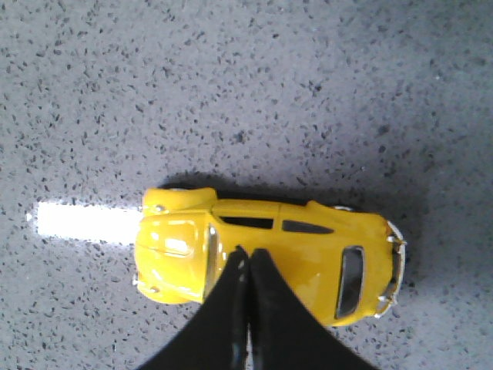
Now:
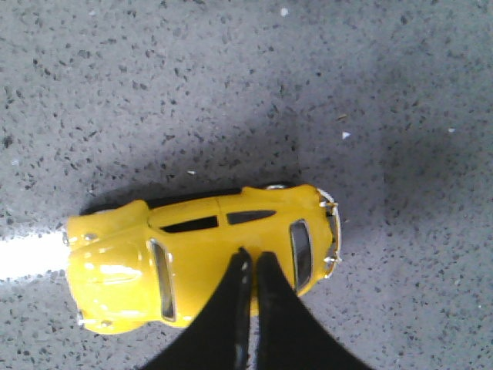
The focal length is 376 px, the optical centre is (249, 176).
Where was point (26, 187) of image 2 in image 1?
[385, 173]
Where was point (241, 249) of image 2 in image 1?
moved
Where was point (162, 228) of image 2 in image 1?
moved
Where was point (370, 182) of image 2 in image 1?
out of view
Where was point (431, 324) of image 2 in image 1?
out of view
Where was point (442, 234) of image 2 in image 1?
out of view
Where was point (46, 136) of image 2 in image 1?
[418, 130]
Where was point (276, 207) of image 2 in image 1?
moved
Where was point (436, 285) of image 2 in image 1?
out of view
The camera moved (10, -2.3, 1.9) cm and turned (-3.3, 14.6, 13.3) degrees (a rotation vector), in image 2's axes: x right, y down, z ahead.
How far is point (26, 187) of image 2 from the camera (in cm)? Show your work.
Same point in image 1: (385, 173)
Lens distortion: small
Corrected for the turn = (385, 173) rotated by (3.3, -14.6, -13.3) degrees = (278, 133)
Shift in x = 278 - 26 = 252 px
Pixels from centre = 278 - 249 = 29 px
Depth = (focal length * move right - pixels from centre * move ahead) / shift = (376 * 10 - 29 * 1.9) / 252 = (3760 - 55.1) / 252 = 3704.9 / 252 = 14.7 cm
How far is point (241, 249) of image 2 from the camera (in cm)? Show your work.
Same point in image 1: it moved, so can't triangulate
Depth ≈ 11.9 cm
